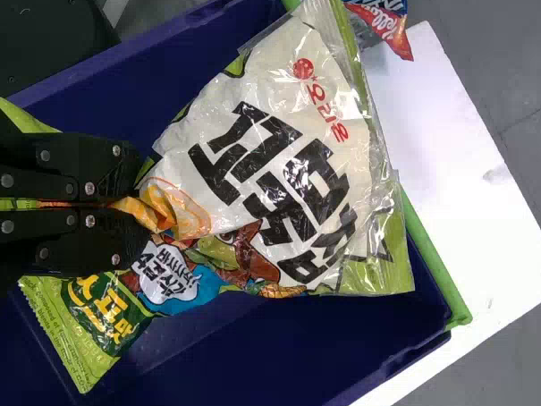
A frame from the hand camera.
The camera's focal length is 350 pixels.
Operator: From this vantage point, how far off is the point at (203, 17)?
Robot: 21.0 cm
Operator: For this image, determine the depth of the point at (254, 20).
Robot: 22.5 cm
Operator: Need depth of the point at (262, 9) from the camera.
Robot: 22.2 cm
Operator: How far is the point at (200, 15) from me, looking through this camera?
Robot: 21.0 cm
